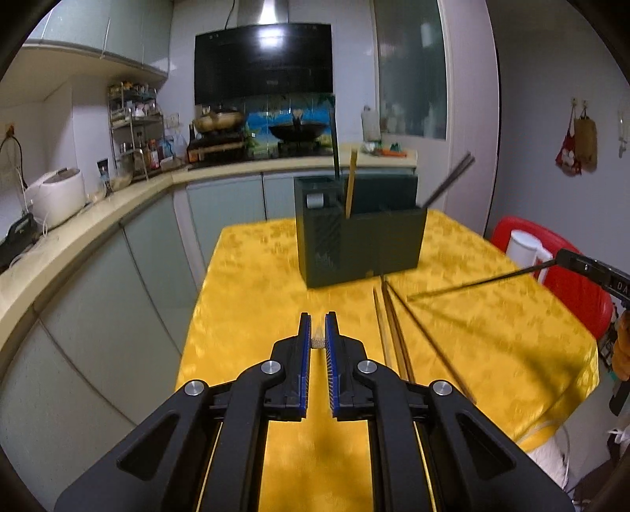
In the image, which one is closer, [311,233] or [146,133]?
[311,233]

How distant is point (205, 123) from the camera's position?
39.11 inches

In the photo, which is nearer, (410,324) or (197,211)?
(410,324)

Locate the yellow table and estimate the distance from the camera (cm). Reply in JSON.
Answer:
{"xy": [252, 292], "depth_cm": 37.9}

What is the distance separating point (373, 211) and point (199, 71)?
145.0 cm

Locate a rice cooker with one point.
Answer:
[55, 197]

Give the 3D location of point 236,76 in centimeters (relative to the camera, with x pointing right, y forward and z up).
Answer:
(-46.0, 106.9, 109.1)

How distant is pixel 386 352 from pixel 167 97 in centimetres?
181.7

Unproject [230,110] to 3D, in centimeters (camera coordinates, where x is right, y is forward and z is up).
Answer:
(-44.4, 104.5, 79.8)

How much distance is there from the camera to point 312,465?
0.515 feet

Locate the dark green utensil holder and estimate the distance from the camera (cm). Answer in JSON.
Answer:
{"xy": [363, 244], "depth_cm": 36.3}

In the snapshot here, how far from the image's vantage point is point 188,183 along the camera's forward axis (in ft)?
3.20

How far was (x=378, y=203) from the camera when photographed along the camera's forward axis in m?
0.38

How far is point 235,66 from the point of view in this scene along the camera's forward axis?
1.03 metres

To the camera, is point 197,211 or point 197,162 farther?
point 197,162

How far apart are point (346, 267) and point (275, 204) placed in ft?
2.65

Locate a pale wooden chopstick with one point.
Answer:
[317,342]

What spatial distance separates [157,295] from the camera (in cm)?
79.2

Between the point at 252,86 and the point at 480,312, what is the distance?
4.953 ft

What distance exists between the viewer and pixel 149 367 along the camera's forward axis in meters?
0.64

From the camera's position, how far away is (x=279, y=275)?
0.42 m
